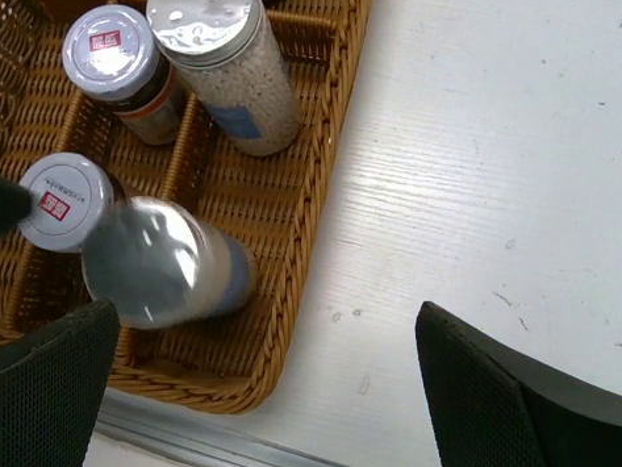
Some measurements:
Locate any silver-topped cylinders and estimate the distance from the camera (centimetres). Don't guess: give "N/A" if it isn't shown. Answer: (203,5), 25.7 cm
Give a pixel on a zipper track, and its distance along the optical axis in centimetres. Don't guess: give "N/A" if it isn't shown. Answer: N/A
